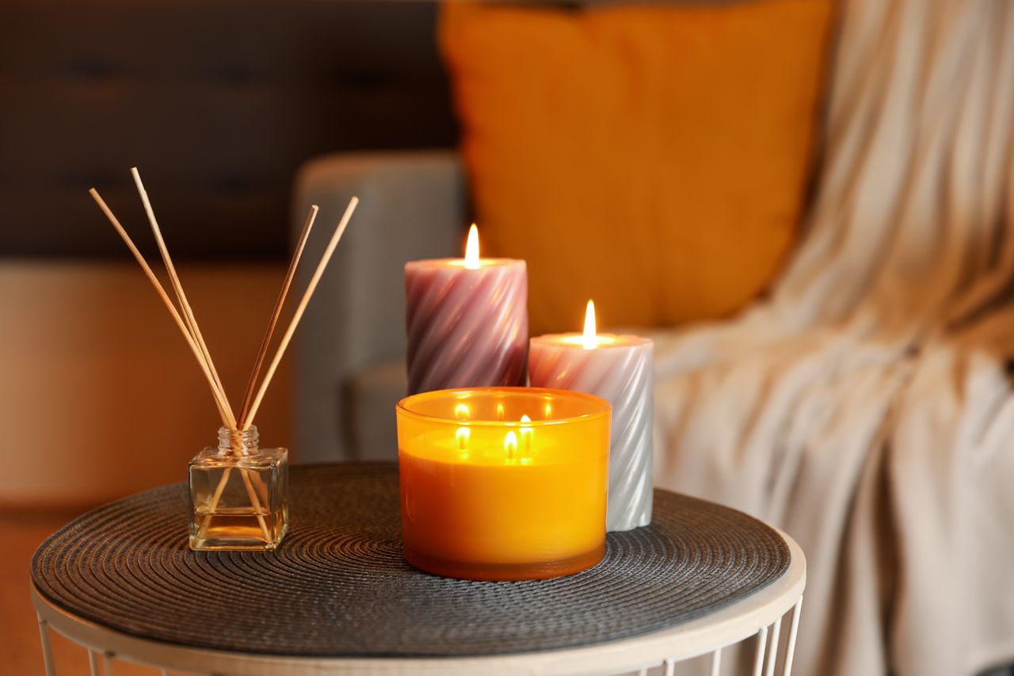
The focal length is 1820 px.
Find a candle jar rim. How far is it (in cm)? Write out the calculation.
Location: (536, 423)
Opposite edges: (397, 407), (611, 407)
Size in the image = 611 - 397 = 214 px
Real size: about 11.5 cm
Depth = focal length * real size / size in the image = 1820 * 11.5 / 214 = 97.8 cm
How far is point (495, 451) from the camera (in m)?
0.949
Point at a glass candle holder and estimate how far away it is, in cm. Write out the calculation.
Location: (504, 481)
Opposite edges: (401, 479), (608, 481)
Size in the image = sqrt((608 - 401)^2 + (481 - 479)^2) = 207 px
Real size: about 10.8 cm
Depth = focal length * real size / size in the image = 1820 * 10.8 / 207 = 95.0 cm
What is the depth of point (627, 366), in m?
1.041
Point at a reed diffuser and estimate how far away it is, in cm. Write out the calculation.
Location: (238, 454)
Opposite edges: (134, 167), (246, 548)
Size in the image = sqrt((246 - 134)^2 + (548 - 167)^2) = 397 px
Real size: about 21.6 cm
Depth = focal length * real size / size in the image = 1820 * 21.6 / 397 = 99.0 cm
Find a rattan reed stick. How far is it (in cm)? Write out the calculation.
Location: (181, 292)
Opposite edges: (132, 166), (234, 429)
Size in the image = sqrt((234 - 132)^2 + (429 - 166)^2) = 282 px
Real size: about 15.3 cm
Depth = focal length * real size / size in the image = 1820 * 15.3 / 282 = 98.7 cm
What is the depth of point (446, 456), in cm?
95.2
